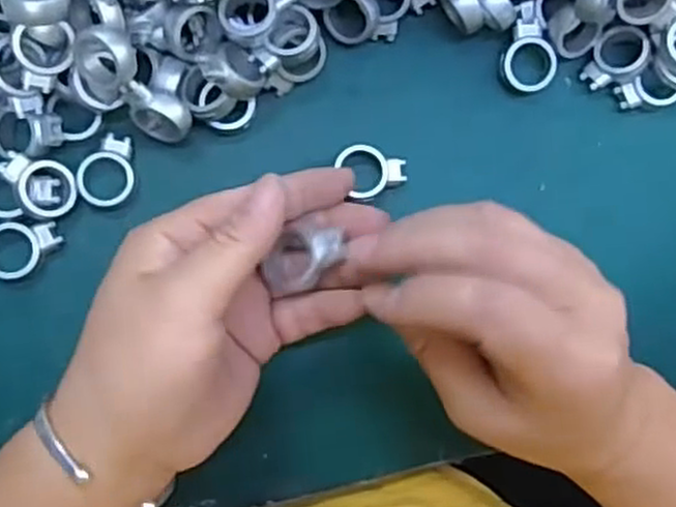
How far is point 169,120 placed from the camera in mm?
338

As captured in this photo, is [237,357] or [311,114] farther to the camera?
[311,114]

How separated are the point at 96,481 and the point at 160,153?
0.159 metres

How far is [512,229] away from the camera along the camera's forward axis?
0.802 ft

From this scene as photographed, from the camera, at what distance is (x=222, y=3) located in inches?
13.12

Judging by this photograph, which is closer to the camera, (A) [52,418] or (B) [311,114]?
(A) [52,418]

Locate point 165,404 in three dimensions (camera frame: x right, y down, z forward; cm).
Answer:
(-5.8, 5.0, 25.6)

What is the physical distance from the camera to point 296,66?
0.353m

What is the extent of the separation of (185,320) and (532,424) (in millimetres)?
120

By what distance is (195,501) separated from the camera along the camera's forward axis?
349mm

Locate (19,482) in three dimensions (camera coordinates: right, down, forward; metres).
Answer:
(-0.107, 0.077, 0.258)

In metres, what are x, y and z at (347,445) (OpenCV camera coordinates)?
(0.004, 0.090, 0.357)

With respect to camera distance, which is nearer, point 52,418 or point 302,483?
point 52,418

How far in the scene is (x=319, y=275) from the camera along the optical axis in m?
0.289

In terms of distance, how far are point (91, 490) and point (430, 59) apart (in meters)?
0.245

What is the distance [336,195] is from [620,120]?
167 millimetres

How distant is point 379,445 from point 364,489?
2.2 cm

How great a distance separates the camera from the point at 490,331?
223 millimetres

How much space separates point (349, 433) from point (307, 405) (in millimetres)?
24

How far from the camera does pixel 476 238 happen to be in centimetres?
23.5

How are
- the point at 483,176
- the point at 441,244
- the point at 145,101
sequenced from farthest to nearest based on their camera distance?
1. the point at 483,176
2. the point at 145,101
3. the point at 441,244

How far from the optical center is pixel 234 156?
14.20 inches

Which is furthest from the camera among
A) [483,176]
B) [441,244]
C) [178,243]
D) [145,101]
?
[483,176]
